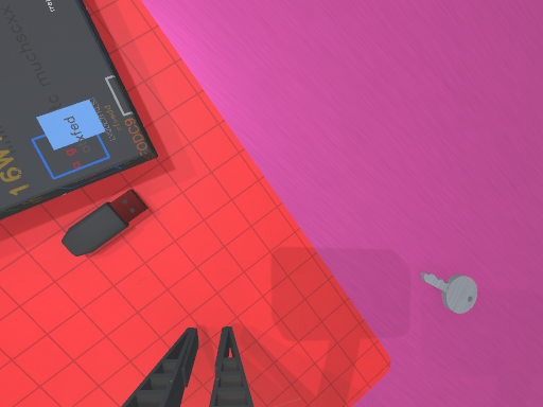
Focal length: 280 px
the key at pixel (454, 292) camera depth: 18.7 cm.
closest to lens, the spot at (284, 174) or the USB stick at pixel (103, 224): The USB stick at pixel (103, 224).
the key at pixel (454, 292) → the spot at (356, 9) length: 18.9 cm.
